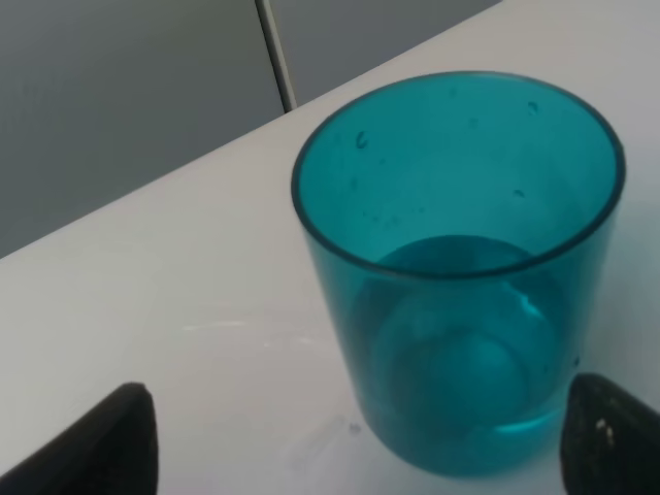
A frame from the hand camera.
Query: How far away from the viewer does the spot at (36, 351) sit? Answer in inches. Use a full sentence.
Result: The distance between the lens and the spot at (36, 351) is 8.8 in.
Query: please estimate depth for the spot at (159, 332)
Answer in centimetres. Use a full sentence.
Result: From the lens, the spot at (159, 332) is about 22.2 cm away.
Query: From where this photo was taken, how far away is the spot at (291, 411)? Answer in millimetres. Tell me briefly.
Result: The spot at (291, 411) is at a depth of 192 mm.
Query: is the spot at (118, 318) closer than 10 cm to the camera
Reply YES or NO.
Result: NO
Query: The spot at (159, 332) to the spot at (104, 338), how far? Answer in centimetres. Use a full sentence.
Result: The direct distance between the spot at (159, 332) and the spot at (104, 338) works out to 2.0 cm.
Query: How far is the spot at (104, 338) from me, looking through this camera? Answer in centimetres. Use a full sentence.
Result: The spot at (104, 338) appears at a camera distance of 22.3 cm.
